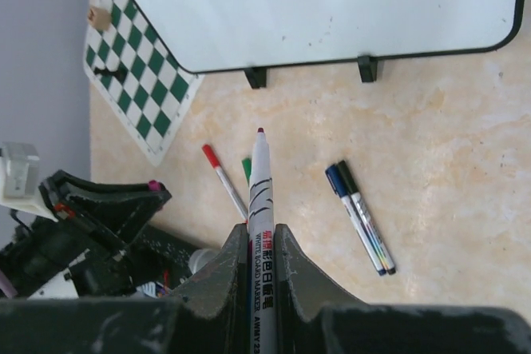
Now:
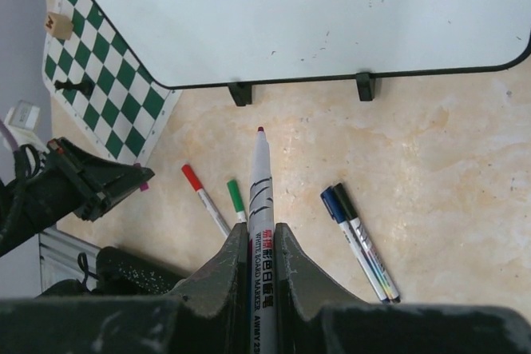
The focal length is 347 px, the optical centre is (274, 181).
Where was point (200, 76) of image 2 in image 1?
[219, 61]
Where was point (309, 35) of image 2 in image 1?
[315, 21]
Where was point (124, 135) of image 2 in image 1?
[152, 117]
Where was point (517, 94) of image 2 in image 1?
[509, 75]
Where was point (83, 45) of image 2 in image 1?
[119, 36]
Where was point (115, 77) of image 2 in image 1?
[146, 65]
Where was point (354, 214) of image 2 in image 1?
[355, 189]
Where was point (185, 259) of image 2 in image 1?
[203, 232]
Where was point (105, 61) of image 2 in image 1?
[138, 50]
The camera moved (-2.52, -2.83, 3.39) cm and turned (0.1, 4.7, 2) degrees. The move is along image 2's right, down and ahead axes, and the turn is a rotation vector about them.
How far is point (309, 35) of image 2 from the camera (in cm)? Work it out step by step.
Match in image 1: (315, 21)
Lens distortion: small
Corrected for the turn = (315, 21) rotated by (-0.1, -4.7, -2) degrees = (281, 22)
Disparity in x = 281 - 309 = -28 px
Pixels from centre = 281 - 274 = 7 px
Depth = (focal length · move right - pixels from centre · move ahead) / disparity = (347 · (-2.52) - 7 · 3.39) / (-28) = (-874.44 - 23.73) / (-28) = -898.17 / (-28) = 32.1 cm
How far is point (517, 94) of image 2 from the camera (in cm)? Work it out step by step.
Match in image 1: (509, 75)
Lens distortion: small
Corrected for the turn = (509, 75) rotated by (-0.1, -4.7, -2) degrees = (466, 74)
Disparity in x = 466 - 517 = -51 px
Pixels from centre = 466 - 274 = 192 px
Depth = (focal length · move right - pixels from centre · move ahead) / disparity = (347 · (-2.52) - 192 · 3.39) / (-51) = (-874.44 - 650.88) / (-51) = -1525.32 / (-51) = 29.9 cm
